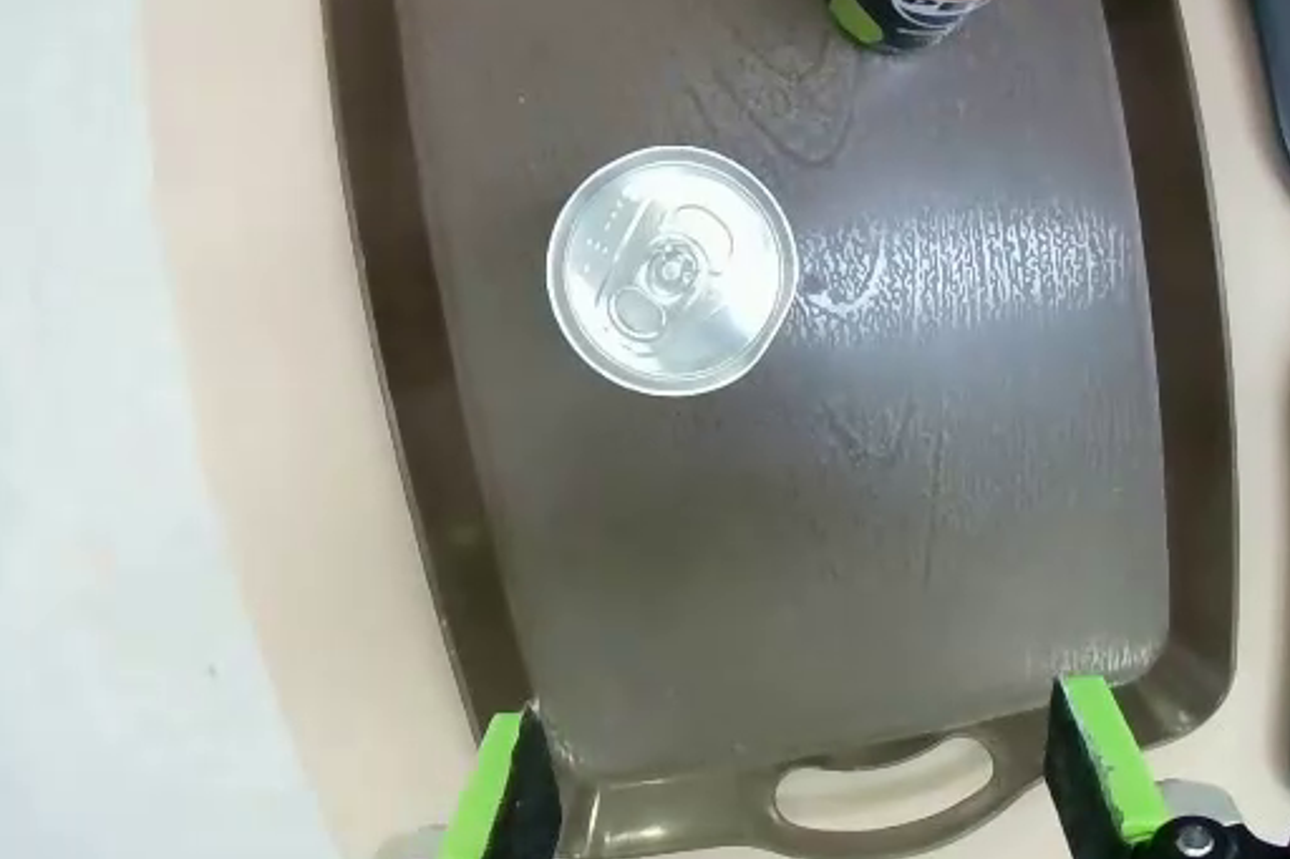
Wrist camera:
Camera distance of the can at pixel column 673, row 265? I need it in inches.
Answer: Depth: 7.4 in.
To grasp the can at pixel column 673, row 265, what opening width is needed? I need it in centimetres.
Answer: Approximately 5.2 cm.
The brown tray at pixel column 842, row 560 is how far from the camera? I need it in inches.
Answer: Somewhere near 12.9 in.
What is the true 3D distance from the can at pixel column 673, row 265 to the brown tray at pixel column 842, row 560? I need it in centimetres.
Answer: They're about 16.8 cm apart.
